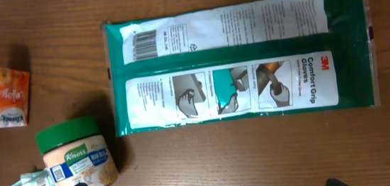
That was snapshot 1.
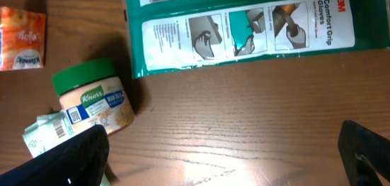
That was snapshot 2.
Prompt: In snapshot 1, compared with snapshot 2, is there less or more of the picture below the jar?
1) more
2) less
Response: 2) less

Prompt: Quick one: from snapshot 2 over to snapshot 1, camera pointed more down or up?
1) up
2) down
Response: 1) up

